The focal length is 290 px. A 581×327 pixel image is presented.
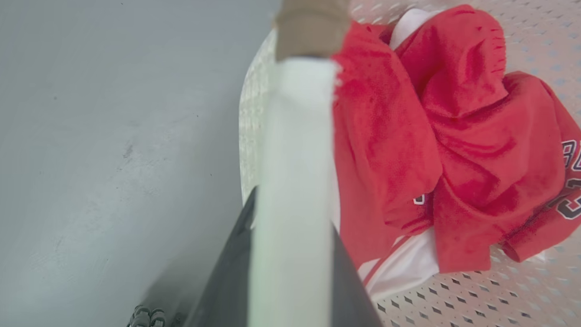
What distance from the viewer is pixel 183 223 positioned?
0.456 meters

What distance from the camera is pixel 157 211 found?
1.458 feet

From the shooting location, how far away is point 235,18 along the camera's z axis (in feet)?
1.426

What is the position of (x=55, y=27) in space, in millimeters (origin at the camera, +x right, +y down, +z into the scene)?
(-318, -185, 386)

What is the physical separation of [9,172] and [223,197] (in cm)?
29.2

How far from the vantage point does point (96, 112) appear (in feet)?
1.341

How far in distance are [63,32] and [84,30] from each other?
26 mm

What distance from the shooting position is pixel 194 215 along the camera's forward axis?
460 millimetres

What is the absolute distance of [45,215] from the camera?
0.397 metres

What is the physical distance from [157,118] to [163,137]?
29 mm

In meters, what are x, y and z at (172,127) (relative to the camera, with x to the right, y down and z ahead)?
(-0.178, -0.055, 0.439)

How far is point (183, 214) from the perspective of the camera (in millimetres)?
455

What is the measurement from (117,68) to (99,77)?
27mm

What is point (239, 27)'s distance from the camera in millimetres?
437

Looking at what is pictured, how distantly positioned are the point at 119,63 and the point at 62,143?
13.7 cm

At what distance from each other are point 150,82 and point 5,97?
18.7 cm

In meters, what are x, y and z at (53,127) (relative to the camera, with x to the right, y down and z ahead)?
(-0.329, -0.051, 0.396)

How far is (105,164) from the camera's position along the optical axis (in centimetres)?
42.0
